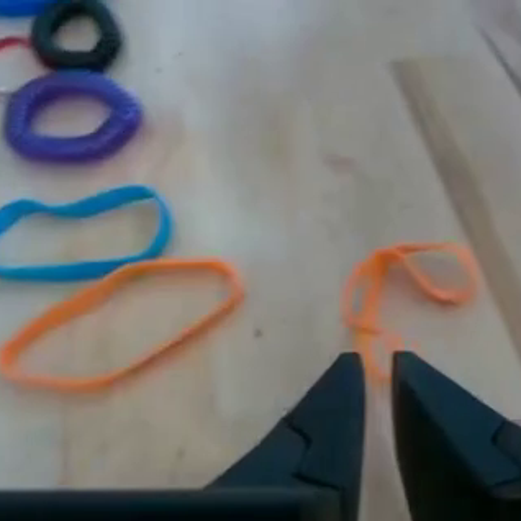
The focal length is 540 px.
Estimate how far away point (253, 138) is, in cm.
20.9
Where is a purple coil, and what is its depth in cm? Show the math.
Position in the image: (94, 146)
Edge pixels: (5, 117), (141, 117)
Apparent span = 141 − 5 = 136 px
Physical span ≈ 5.6 cm
Depth = focal length × physical span ÷ apparent span = 540 × 5.6 ÷ 136 = 22.2 cm
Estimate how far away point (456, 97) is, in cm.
21.2
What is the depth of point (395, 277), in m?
0.172
